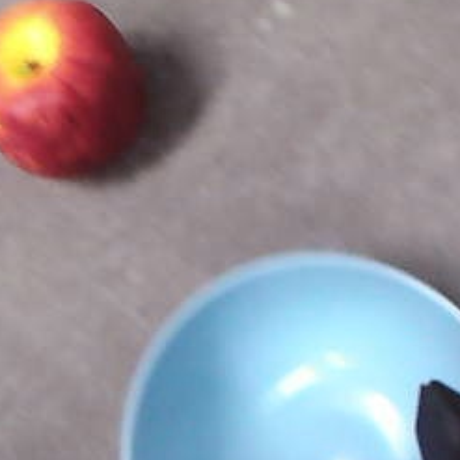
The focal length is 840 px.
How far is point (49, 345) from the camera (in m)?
0.35
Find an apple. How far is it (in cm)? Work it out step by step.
Position in the image: (54, 81)
Endpoints: (9, 7), (98, 166)
Apparent span = √((98 − 9)² + (166 − 7)²) = 182 px
Real span ≈ 7.6 cm
Depth = focal length × real span / apparent span = 840 × 7.6 / 182 = 35.1 cm
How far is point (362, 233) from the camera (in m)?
0.33
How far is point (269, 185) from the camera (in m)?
0.35
